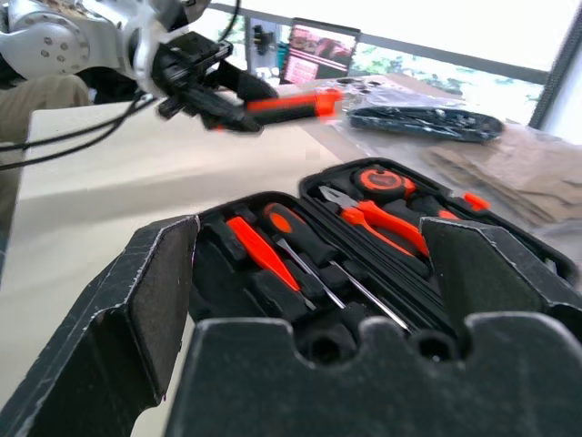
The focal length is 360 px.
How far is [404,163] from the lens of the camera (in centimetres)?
50.1

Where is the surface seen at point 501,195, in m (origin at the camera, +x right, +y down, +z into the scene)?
(0.248, -0.025, 0.413)

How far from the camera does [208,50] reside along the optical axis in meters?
0.309

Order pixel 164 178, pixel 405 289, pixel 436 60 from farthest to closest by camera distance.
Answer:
1. pixel 436 60
2. pixel 164 178
3. pixel 405 289

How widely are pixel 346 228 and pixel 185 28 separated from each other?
0.232 meters

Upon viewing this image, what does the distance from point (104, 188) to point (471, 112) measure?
49.9 centimetres

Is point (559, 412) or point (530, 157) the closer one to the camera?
point (559, 412)

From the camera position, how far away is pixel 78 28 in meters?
0.286

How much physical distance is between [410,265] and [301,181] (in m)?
0.154

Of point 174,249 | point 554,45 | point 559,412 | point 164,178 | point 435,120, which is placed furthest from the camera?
point 554,45

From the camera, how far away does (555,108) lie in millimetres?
781

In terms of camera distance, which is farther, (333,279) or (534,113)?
(534,113)

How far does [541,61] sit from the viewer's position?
759mm

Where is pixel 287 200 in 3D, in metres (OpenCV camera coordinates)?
(0.000, -0.017, 0.366)

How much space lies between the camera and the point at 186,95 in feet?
1.020

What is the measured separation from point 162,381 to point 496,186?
448 millimetres

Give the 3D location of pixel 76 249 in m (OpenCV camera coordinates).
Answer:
(-0.195, 0.030, 0.329)

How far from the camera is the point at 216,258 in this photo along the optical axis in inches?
12.31

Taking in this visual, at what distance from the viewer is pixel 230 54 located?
0.326 metres

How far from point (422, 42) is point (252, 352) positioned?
106.2 centimetres

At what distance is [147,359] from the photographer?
0.213 feet

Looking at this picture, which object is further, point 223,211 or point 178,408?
point 223,211

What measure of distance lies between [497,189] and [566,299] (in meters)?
0.414
